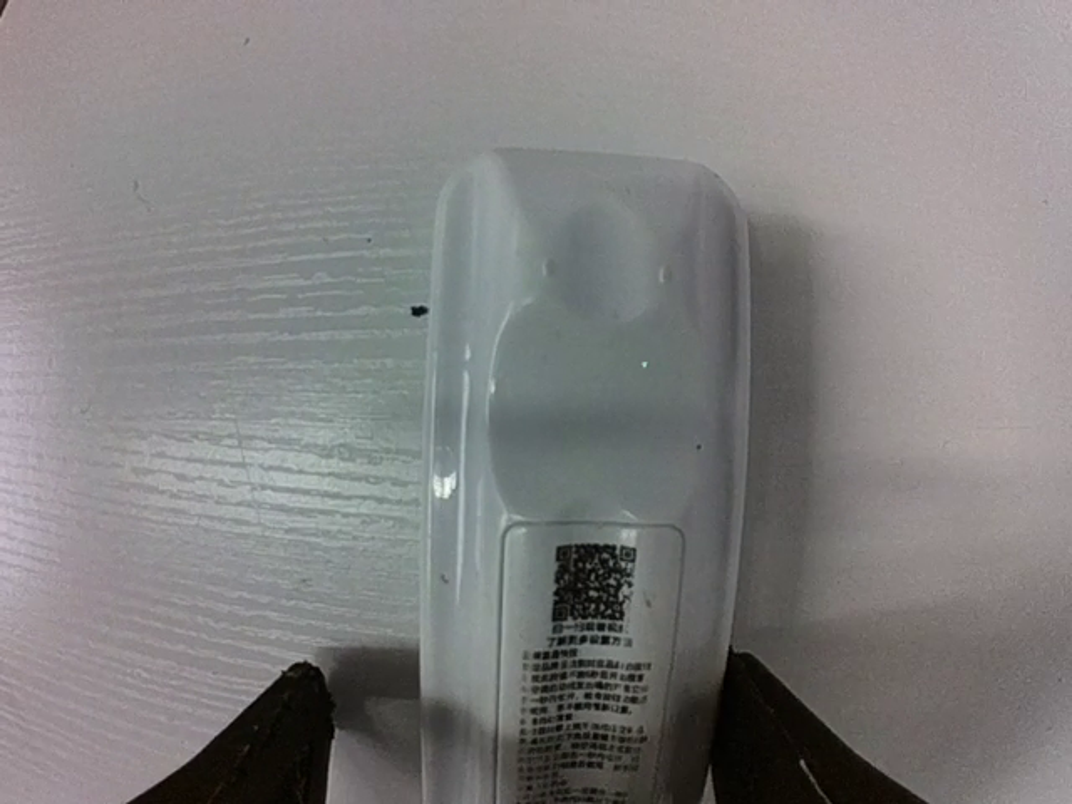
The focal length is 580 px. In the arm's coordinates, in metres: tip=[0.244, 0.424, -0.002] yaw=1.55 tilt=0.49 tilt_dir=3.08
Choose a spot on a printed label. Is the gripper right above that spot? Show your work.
Printed label: pixel (590, 590)
Spot straight below the gripper: (520, 696)
Gap right in the picture ≈ 0.008 m
Gap up in the picture ≈ 0.026 m
Picture right, in the arm's axes = (cos(yaw), sin(yaw)) = (cos(1.55), sin(1.55)) = (0.021, 1.000)
Picture up, in the arm's axes = (-sin(yaw), cos(yaw)) = (-1.000, 0.021)
Move = gap right × picture right + gap up × picture up = 0.008 × (0.021, 1.000) + 0.026 × (-1.000, 0.021) = (-0.026, 0.009) m
Target = tip + move = (0.244, 0.424) + (-0.026, 0.009) = (0.218, 0.433) m
Distance to move = √((-0.026)² + 0.009²) = 0.028 m
Lined up (within 0.02 m)? 0.028 ≥ 0.02, so no
